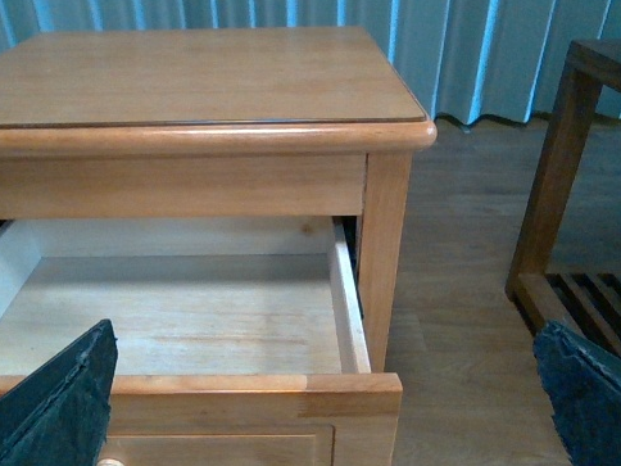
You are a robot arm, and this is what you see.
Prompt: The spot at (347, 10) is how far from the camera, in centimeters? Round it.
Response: 149 centimeters

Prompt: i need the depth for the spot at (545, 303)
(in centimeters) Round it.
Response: 88 centimeters

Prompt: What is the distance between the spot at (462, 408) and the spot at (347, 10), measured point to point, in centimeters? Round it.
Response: 117 centimeters

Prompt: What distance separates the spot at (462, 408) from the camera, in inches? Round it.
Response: 30 inches

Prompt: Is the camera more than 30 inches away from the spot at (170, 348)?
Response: no

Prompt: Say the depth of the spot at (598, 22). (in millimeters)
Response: 1494 millimeters

